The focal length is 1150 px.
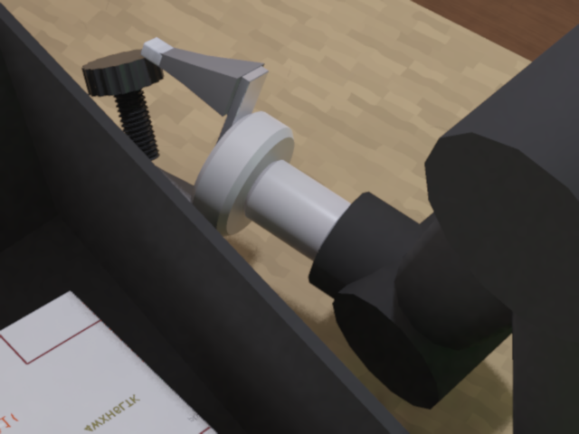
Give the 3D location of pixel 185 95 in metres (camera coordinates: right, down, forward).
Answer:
(-0.079, -0.092, 0.868)

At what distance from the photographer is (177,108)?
2.826 feet

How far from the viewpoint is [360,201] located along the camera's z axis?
656 millimetres

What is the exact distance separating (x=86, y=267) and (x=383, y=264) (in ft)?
0.79

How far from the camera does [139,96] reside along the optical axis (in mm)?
708

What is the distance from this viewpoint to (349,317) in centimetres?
65.4

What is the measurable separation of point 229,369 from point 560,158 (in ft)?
1.18

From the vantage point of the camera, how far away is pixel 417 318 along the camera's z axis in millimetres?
591

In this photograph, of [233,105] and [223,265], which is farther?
[233,105]

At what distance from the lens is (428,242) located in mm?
529

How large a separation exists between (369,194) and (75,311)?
0.593 feet

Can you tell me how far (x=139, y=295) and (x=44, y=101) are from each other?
15.4 cm

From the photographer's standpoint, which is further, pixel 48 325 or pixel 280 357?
pixel 48 325

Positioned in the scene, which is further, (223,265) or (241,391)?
(241,391)

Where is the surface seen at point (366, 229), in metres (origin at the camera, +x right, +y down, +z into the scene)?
(0.043, 0.007, 0.645)

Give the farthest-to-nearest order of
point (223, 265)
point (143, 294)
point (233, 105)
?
1. point (143, 294)
2. point (233, 105)
3. point (223, 265)

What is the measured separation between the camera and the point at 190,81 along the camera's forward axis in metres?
0.67

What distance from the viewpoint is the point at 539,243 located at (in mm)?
358

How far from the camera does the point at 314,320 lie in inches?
30.04

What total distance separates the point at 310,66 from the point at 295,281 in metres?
0.19

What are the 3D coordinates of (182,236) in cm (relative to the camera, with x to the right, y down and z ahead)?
(-5.4, 1.0, 57.5)

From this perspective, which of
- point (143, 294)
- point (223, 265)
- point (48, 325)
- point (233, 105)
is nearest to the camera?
point (223, 265)

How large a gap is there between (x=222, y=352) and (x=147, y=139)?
0.494 ft
